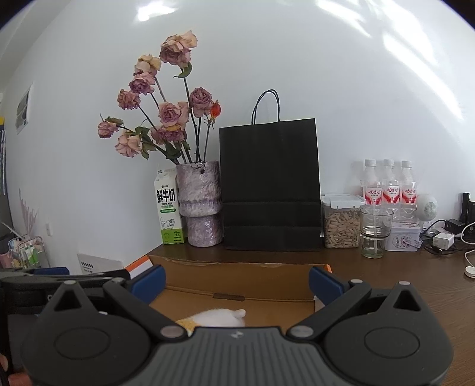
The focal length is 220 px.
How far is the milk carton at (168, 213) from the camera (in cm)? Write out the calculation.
Physical size ~ 23.3 cm
Edges: (164, 169), (172, 243)
Apparent size = sqrt((172 - 164)**2 + (243 - 169)**2) = 74 px
Distance = focal length * physical size / apparent size = 220 * 23.3 / 74 = 69.3 cm
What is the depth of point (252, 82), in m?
0.581
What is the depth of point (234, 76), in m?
0.589
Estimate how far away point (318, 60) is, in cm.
50.8
